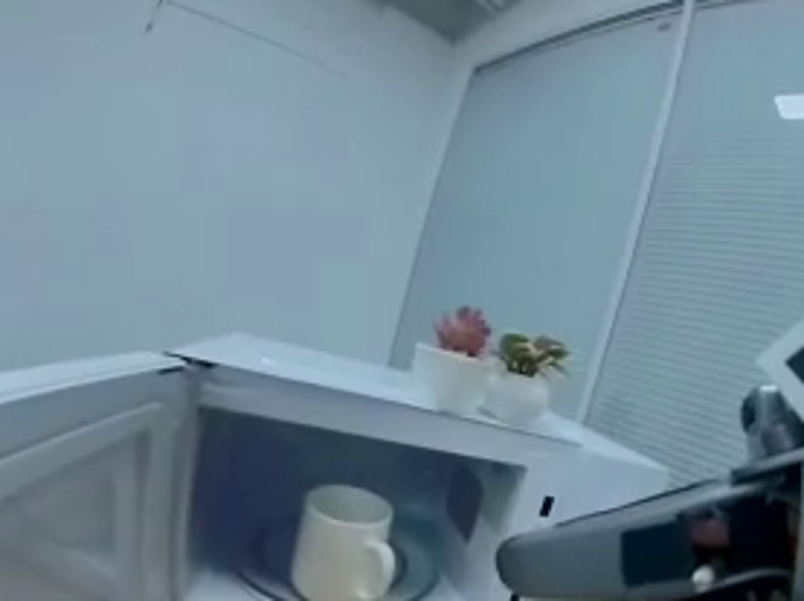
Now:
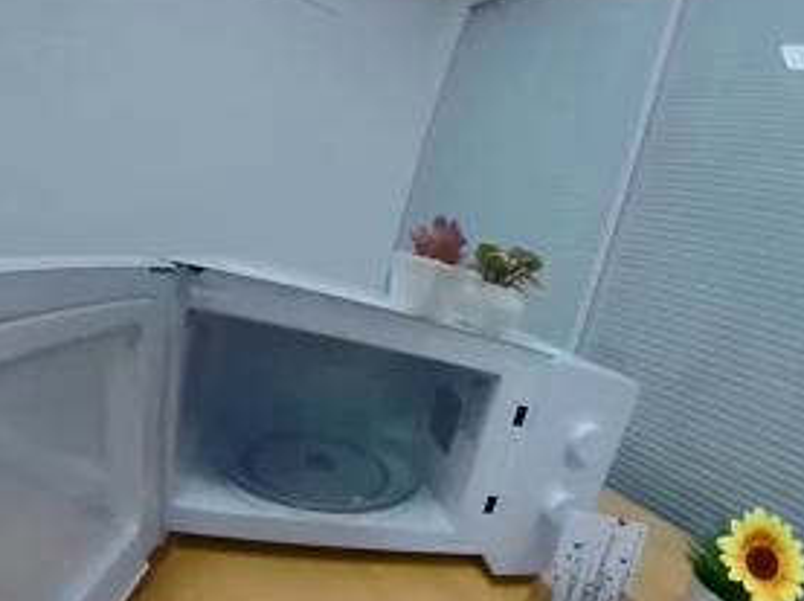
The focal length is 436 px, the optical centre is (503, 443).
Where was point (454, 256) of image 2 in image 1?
[478, 347]
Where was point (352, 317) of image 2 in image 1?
[372, 414]
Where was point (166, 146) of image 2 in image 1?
[176, 208]
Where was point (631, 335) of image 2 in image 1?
[642, 395]
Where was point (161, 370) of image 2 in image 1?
[170, 472]
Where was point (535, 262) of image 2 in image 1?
[560, 350]
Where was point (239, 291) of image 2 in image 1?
[252, 388]
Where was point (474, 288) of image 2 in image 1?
[498, 379]
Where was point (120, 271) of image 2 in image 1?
[124, 380]
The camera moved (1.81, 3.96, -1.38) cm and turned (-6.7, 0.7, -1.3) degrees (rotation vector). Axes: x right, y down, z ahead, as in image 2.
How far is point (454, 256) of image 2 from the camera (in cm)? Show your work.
Same point in image 1: (478, 347)
Lens distortion: too large to triangulate
Depth by eye ~ 35.0 cm
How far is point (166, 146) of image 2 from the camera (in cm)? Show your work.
Same point in image 1: (176, 208)
Lens distortion: too large to triangulate
Depth by eye ~ 125.6 cm
